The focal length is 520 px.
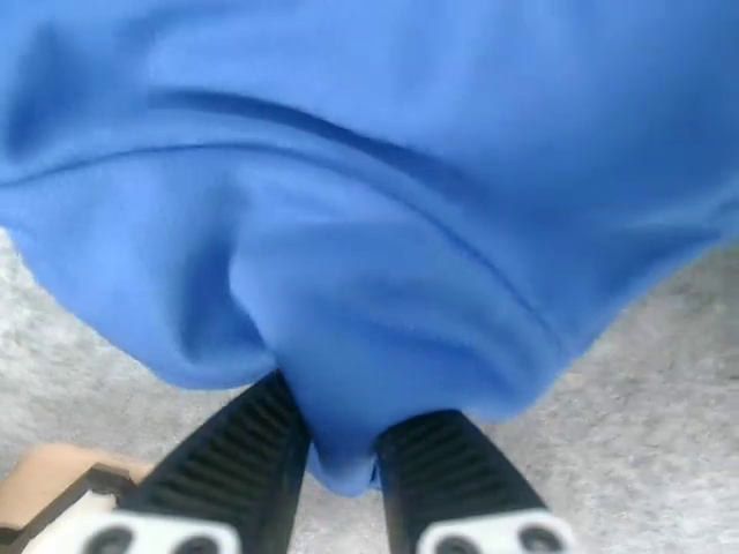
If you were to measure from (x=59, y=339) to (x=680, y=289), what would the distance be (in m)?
0.177

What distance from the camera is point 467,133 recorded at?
0.116 metres

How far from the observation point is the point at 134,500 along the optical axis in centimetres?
7.8

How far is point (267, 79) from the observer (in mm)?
116

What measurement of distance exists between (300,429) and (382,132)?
0.222ft

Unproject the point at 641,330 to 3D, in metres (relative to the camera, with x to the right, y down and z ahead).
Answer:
(0.070, 0.014, 0.141)

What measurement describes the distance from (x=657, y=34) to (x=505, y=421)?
10.9 cm

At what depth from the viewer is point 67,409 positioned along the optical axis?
0.564ft

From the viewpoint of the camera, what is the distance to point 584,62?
107 mm

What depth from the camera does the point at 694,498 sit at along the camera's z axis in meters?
0.170

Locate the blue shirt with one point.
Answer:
(370, 231)

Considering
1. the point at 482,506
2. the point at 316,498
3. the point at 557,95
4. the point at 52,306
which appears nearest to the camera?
the point at 482,506

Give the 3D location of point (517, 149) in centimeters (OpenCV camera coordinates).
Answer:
(3.1, -2.9, 11.6)

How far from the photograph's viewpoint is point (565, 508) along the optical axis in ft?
0.569

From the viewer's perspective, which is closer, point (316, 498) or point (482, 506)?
point (482, 506)

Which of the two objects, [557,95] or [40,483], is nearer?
[557,95]

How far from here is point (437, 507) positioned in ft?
0.271

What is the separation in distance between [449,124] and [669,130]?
46 mm
